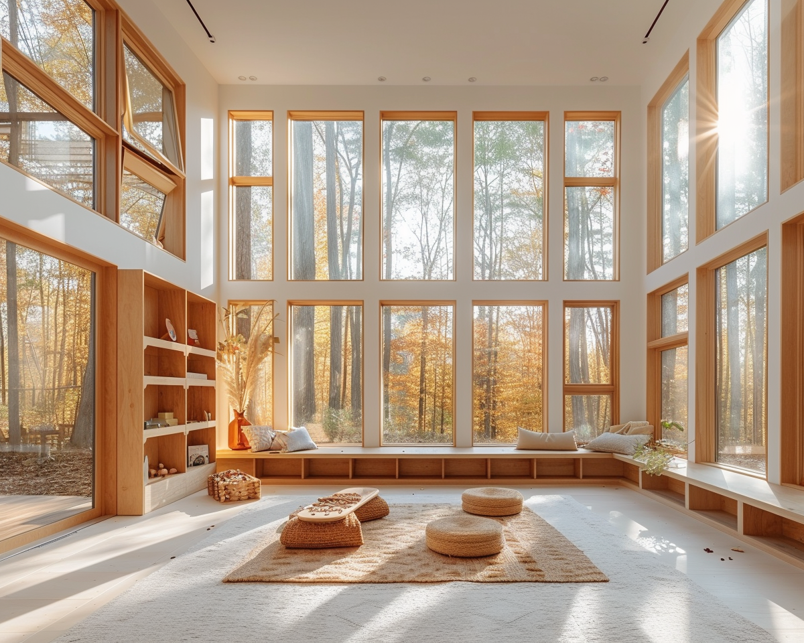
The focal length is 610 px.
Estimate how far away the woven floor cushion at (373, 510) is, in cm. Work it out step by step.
Opposite edges: (357, 518), (387, 503)
Actual size: about 28.0 cm
Size in pixels = sqrt((387 - 357)^2 + (518 - 503)^2) = 34 px
Depth = focal length * actual size / size in pixels = 610 * 28.0 / 34 = 502.4 cm
